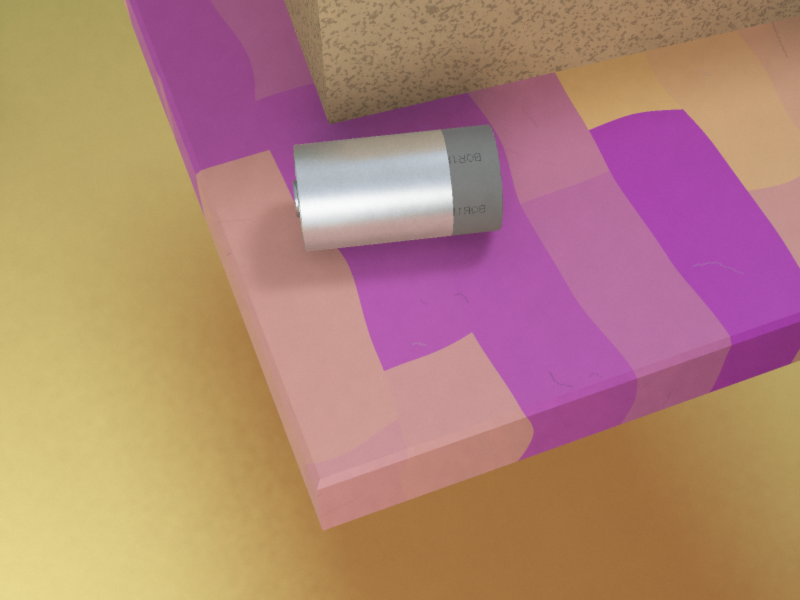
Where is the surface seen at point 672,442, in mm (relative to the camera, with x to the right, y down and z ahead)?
(265, 139, 1220)

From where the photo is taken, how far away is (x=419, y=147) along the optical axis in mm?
376

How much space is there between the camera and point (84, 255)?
136.7 cm

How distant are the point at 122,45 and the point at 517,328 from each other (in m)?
1.283

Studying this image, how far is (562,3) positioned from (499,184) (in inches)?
3.10

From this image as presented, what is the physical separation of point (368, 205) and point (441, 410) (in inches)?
2.54

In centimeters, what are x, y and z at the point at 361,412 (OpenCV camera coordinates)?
(-1.1, 3.2, 36.1)

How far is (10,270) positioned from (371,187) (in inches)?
42.10

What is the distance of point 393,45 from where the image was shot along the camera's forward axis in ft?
1.333

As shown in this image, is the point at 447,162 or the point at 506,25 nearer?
the point at 447,162

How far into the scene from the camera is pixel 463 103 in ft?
1.415

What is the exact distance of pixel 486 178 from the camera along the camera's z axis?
37.3 cm

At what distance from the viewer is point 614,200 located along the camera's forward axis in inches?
15.94

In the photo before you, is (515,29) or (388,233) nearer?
(388,233)

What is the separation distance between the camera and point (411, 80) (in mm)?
422

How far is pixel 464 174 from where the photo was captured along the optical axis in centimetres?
37.3

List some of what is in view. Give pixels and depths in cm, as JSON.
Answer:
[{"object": "battery", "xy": [398, 187], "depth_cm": 37.2}]

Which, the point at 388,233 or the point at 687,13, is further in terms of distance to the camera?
the point at 687,13
